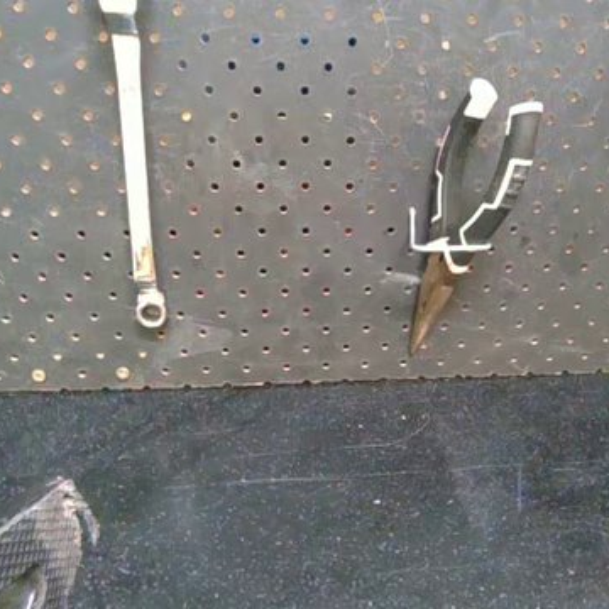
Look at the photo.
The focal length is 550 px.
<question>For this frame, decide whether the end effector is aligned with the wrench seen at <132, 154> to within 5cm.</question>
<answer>No.</answer>
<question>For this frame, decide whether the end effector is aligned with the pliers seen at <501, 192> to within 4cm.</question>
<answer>No.</answer>
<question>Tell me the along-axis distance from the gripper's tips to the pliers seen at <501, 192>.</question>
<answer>Something like 214mm.</answer>
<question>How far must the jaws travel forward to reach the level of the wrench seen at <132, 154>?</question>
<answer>221mm forward.</answer>
